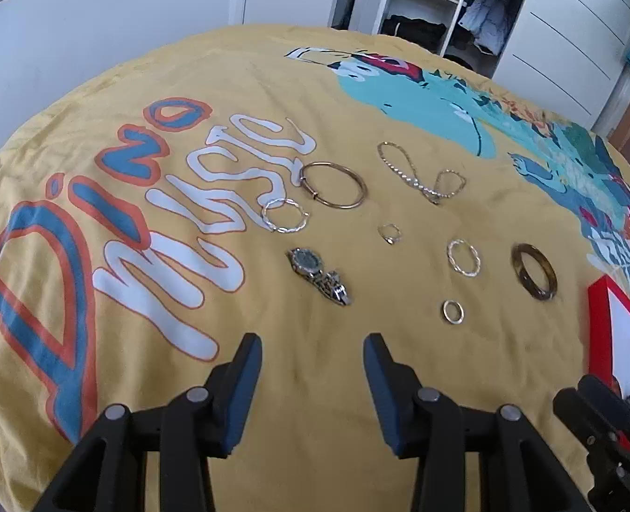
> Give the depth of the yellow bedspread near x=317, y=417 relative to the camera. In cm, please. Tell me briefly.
Somewhere near 14.5 centimeters.
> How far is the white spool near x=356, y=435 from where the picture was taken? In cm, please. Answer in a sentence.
No white spool in view, so I can't say.
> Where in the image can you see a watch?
x=319, y=274
